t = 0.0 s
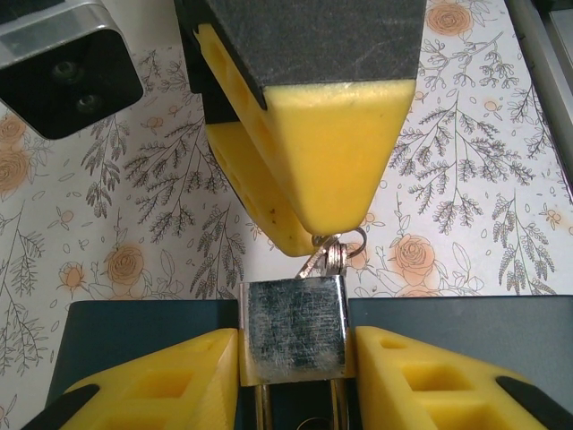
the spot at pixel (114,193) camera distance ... 267 millimetres.
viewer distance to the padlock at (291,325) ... 89 millimetres.
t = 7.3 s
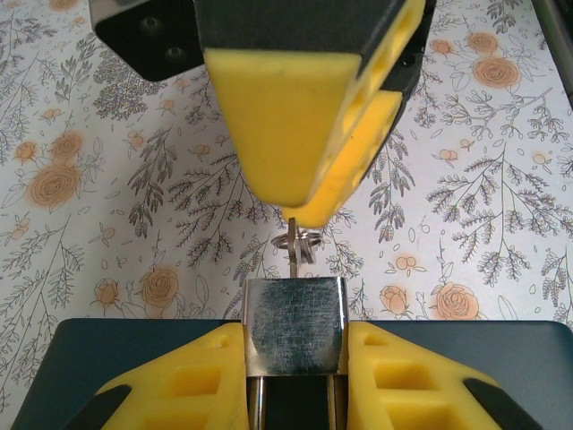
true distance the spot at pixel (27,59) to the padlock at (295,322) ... 456 millimetres.
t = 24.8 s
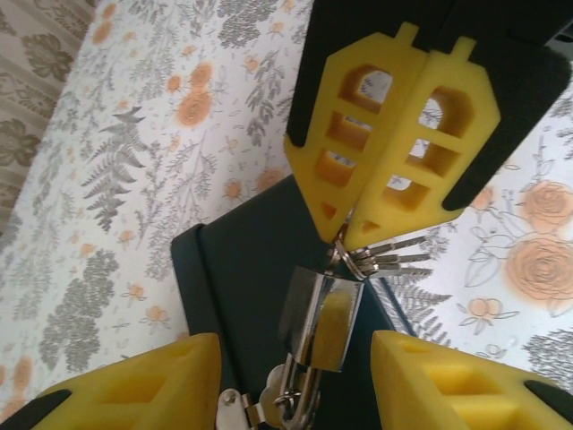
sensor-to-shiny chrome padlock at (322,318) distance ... 98 millimetres.
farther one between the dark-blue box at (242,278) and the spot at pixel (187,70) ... The spot at pixel (187,70).
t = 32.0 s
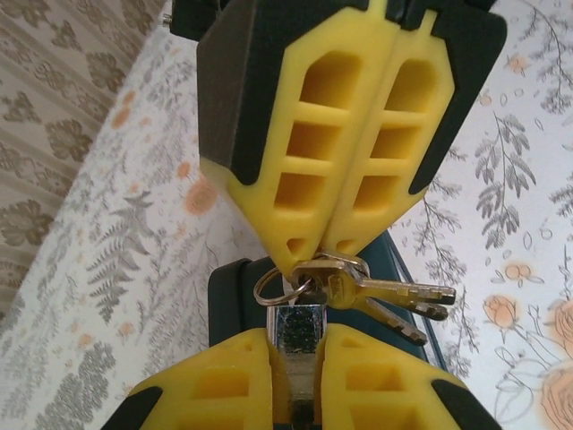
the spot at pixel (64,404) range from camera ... 338 millimetres.
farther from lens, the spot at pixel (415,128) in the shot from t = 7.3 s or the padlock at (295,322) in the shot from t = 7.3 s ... The spot at pixel (415,128) in the shot from t = 7.3 s.
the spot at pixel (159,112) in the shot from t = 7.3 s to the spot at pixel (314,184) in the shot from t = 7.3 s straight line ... 286 millimetres.
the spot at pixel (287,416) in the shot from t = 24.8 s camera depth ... 109 millimetres.
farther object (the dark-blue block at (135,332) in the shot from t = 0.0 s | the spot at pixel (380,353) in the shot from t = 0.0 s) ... The dark-blue block at (135,332) in the shot from t = 0.0 s.
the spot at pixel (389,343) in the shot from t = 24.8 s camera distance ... 78 millimetres.
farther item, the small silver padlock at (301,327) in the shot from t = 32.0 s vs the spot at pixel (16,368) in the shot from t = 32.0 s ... The spot at pixel (16,368) in the shot from t = 32.0 s.
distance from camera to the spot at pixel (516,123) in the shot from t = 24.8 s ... 71 millimetres.
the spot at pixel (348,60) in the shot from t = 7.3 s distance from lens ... 67 millimetres.
